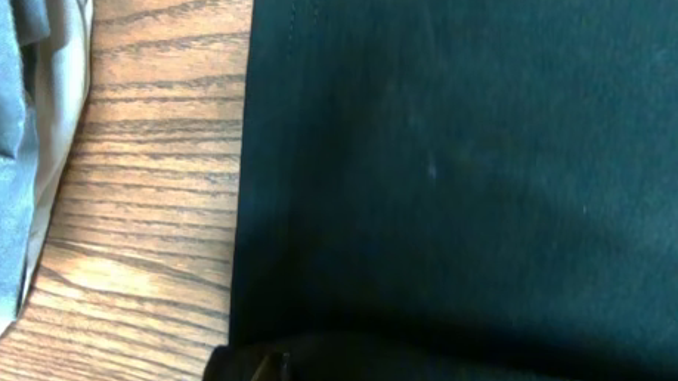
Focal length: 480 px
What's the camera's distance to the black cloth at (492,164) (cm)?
13.4
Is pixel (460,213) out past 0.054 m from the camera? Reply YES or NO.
YES.
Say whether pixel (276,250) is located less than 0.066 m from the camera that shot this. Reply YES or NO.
NO.
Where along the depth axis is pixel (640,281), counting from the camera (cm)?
13.2
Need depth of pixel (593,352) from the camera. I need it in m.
0.135
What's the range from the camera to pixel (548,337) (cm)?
13.6
